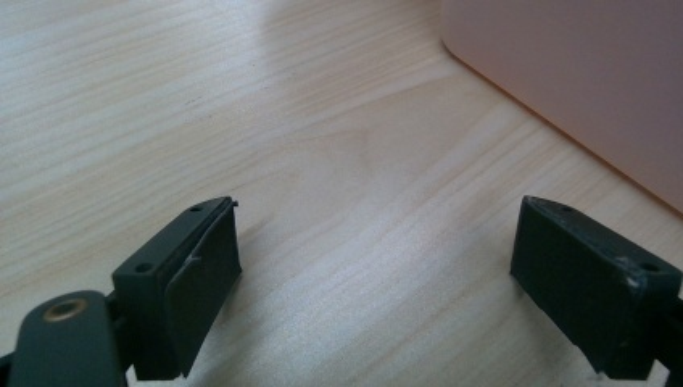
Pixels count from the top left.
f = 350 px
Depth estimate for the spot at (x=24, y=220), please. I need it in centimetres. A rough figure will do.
~11 cm.
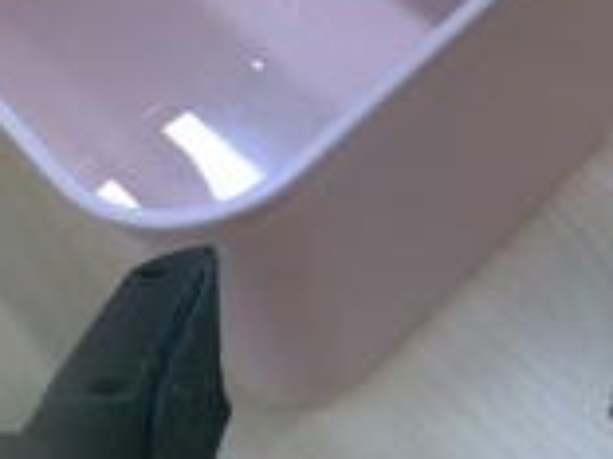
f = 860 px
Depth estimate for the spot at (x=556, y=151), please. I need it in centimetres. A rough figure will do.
~22 cm.
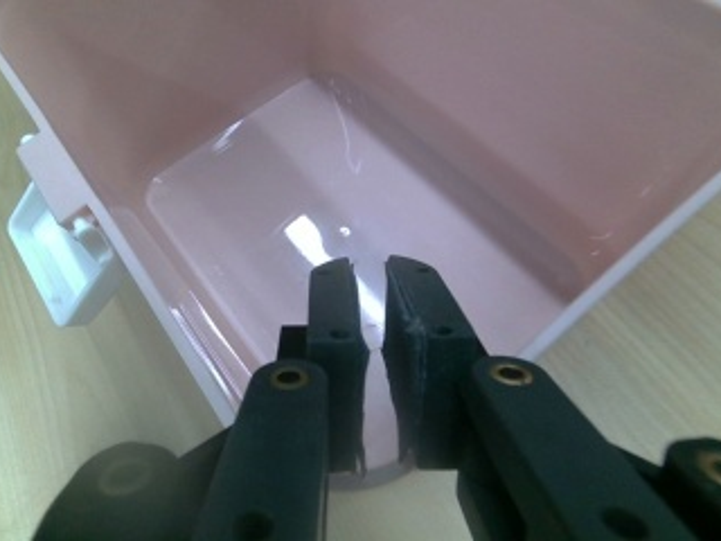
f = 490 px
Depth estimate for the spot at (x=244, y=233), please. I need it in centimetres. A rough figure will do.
~25 cm.
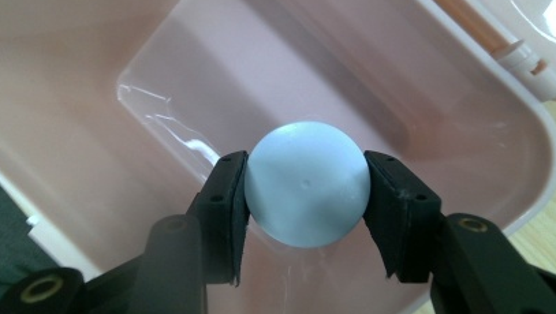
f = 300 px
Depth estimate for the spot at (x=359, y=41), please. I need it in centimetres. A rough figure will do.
~21 cm.
